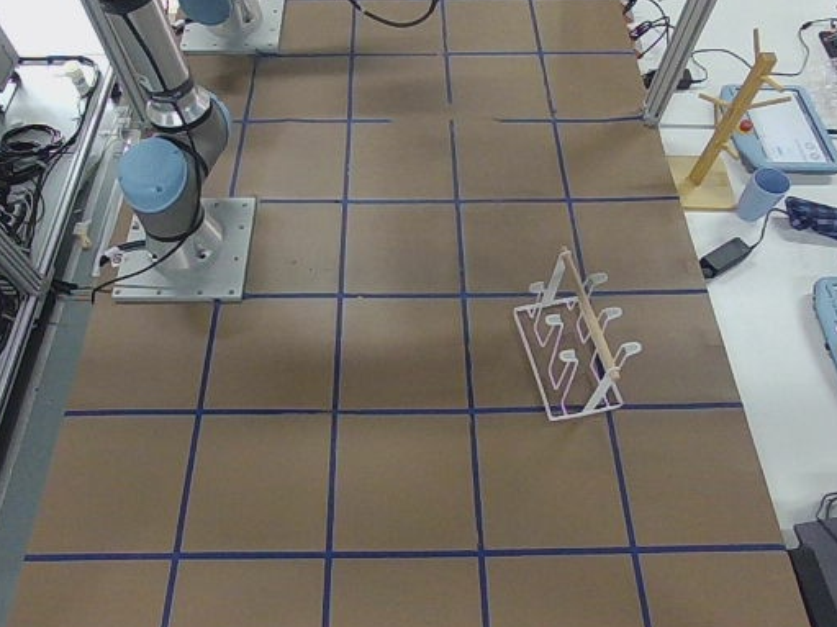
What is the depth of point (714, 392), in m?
1.073
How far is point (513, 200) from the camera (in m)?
1.300
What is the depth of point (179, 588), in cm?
92.4
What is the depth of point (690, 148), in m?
1.473
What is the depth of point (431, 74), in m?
1.503
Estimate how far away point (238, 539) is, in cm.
95.7
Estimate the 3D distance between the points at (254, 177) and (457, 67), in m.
0.590
